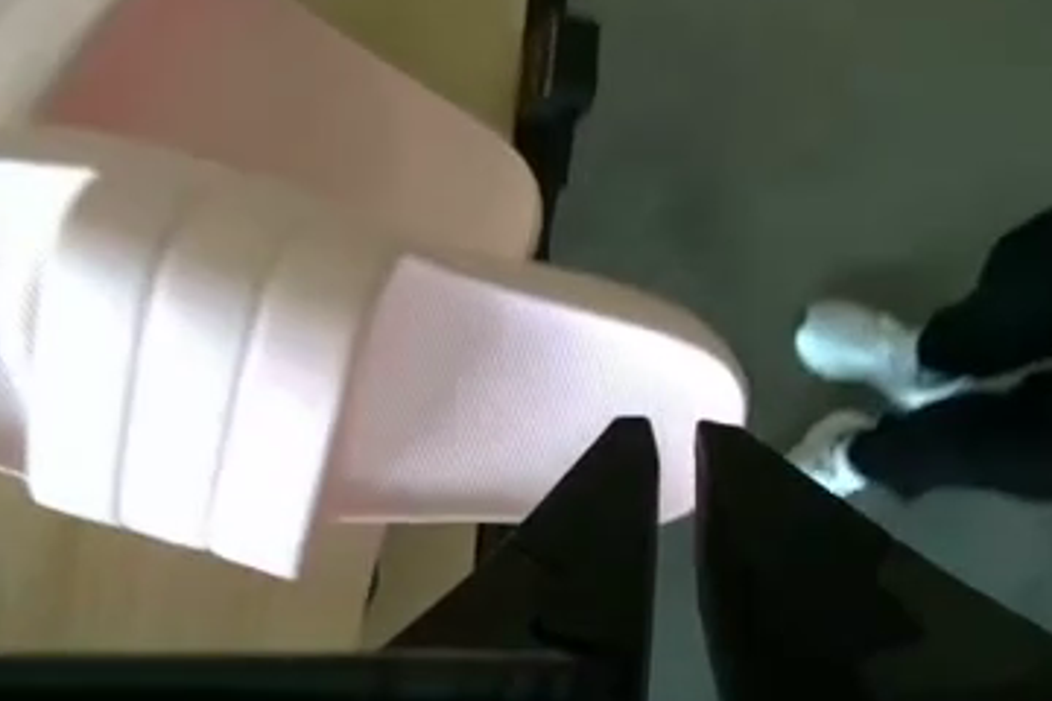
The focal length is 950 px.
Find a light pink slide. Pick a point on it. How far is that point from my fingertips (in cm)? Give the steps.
Where the fingertips would meet: pixel (690, 468), depth ≈ 11.0 cm
Light pink slide: pixel (241, 372), depth ≈ 22.0 cm
Ahead = object depth - fingertip depth = 22.0 - 11.0 = 11.0 cm
Right of the fingertips ≈ -9.4 cm
Down from the fingertips ≈ -0.3 cm
Total distance = √(ahead² + right² + down²) = √(11.0² + (-9.4)² + (-0.3)²) = 14.5 cm
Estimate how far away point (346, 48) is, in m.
0.324
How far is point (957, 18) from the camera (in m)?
1.737
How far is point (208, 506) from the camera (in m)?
0.238
